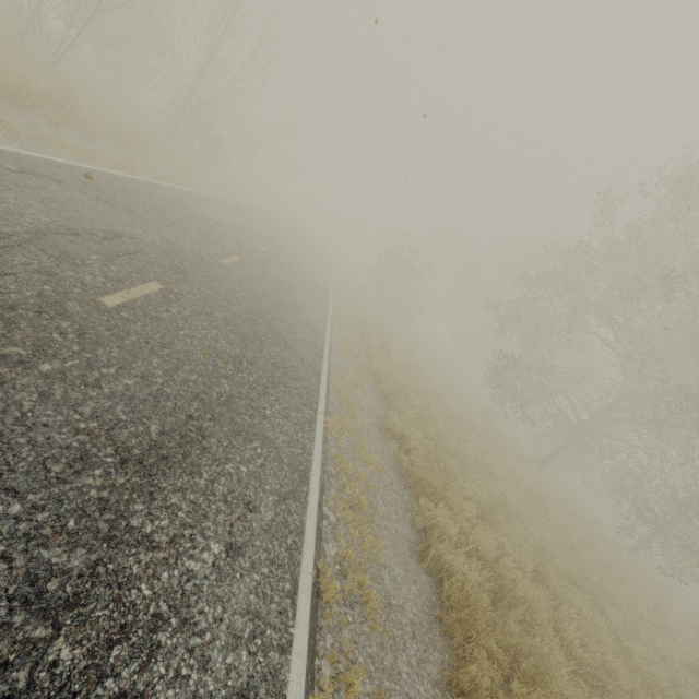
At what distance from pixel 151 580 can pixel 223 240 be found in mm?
10150

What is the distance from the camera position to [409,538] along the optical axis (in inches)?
226

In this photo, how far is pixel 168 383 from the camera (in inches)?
166

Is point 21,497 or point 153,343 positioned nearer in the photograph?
point 21,497

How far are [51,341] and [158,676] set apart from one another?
10.1 feet

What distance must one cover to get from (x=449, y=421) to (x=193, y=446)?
11506mm

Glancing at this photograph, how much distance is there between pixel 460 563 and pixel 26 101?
46.2 feet

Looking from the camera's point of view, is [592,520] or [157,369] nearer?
[157,369]

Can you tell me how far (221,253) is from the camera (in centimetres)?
971

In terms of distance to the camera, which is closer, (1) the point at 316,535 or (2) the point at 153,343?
(1) the point at 316,535

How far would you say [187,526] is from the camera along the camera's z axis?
3047 mm

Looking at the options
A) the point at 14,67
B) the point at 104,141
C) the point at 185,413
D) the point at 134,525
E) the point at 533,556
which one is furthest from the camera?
the point at 104,141

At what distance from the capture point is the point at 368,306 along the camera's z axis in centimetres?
2327

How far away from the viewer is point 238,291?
840 centimetres

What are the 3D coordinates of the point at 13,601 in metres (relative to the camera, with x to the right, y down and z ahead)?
(-1.90, 1.43, 1.98)

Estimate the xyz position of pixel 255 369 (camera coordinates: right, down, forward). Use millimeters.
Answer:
(-1633, 349, 6043)

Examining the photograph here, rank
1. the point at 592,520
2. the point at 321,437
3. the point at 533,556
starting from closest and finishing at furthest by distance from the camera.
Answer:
the point at 321,437
the point at 533,556
the point at 592,520

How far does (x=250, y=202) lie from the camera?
24500 millimetres

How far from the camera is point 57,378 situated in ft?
10.6

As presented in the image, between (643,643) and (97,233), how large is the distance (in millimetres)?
14405

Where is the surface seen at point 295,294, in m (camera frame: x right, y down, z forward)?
(-1.89, -1.93, 12.21)

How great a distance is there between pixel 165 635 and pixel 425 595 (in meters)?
3.77

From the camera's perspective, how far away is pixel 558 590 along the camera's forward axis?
815 cm
